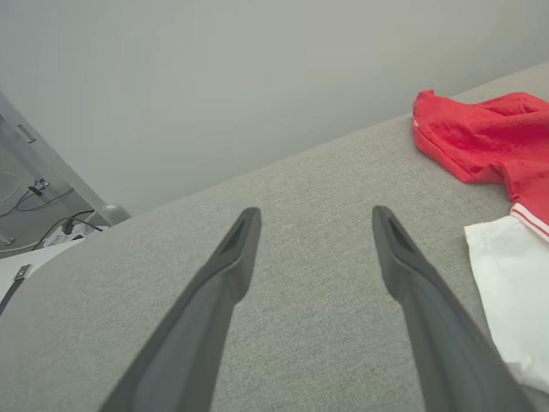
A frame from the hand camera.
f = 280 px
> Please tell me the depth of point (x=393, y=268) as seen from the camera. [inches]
3.1
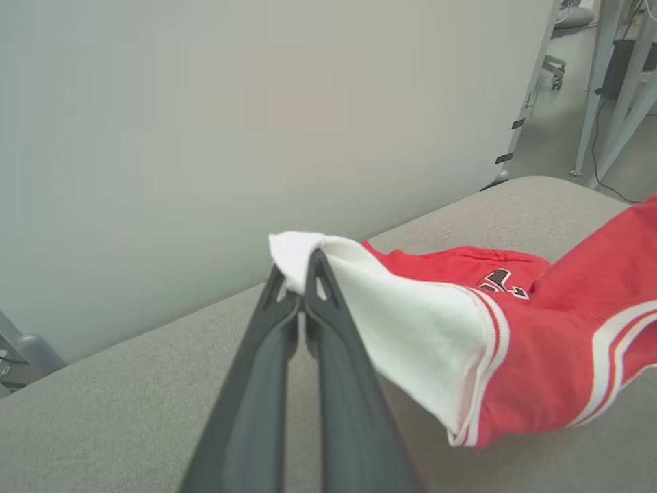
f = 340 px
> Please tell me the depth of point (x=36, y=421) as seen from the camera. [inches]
12.9
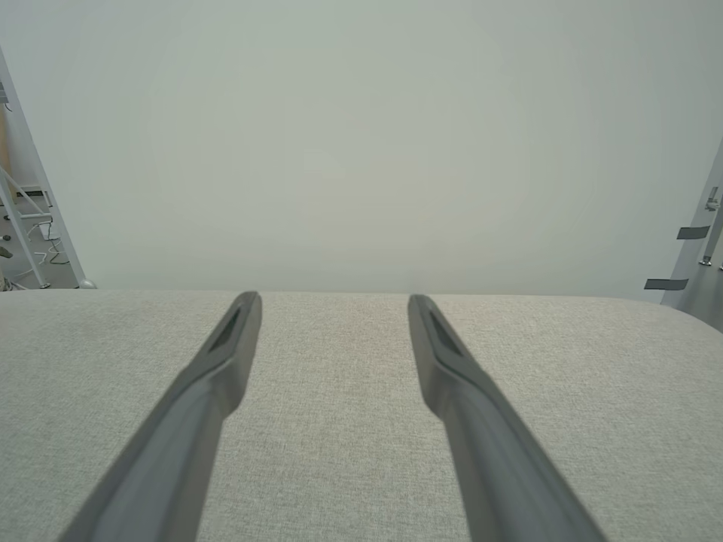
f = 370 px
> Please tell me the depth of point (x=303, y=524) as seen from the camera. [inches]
8.7
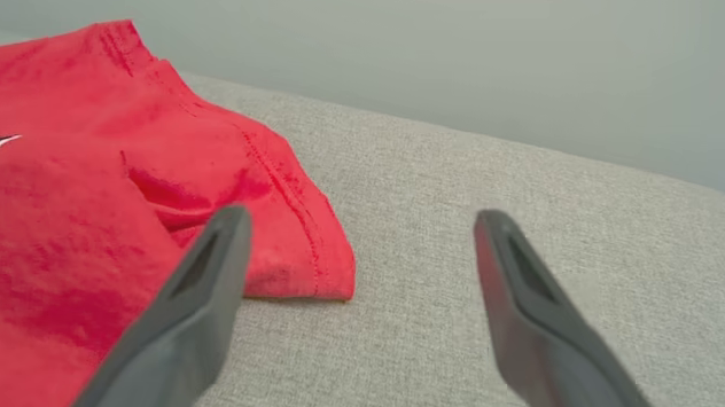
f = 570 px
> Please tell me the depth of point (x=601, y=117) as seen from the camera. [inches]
22.9
